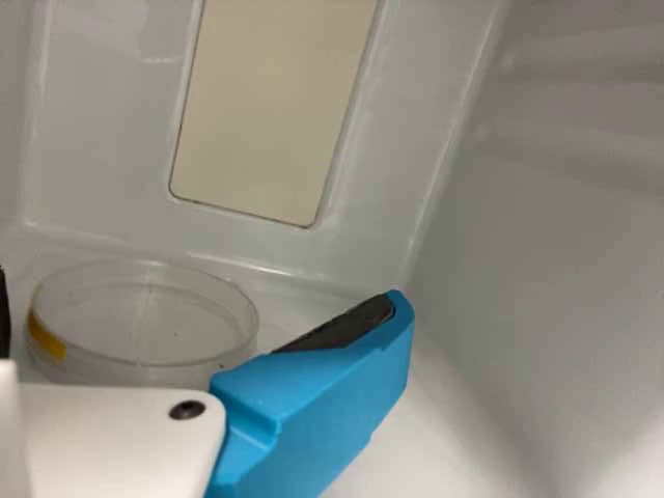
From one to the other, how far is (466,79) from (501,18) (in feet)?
0.128

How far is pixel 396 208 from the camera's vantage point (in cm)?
30.9

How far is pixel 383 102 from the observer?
28.6 centimetres

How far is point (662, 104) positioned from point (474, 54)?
13.0 cm

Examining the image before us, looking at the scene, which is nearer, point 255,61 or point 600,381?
point 600,381

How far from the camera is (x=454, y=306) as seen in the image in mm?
282

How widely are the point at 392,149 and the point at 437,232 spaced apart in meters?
0.062

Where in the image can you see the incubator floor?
[404,445]

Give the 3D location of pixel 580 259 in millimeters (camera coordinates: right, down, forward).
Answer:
(106, 5, 201)

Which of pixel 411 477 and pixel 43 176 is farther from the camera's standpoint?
pixel 43 176

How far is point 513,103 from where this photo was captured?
26.6 centimetres

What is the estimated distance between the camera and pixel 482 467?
0.197 metres

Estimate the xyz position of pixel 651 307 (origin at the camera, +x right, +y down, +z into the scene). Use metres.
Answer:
(0.113, 0.021, 0.166)

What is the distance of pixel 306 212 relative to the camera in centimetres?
30.3

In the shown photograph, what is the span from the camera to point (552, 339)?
0.207 metres

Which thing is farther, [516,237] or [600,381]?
[516,237]

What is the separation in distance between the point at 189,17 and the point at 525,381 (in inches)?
10.15

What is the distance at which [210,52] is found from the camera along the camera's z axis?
268 millimetres
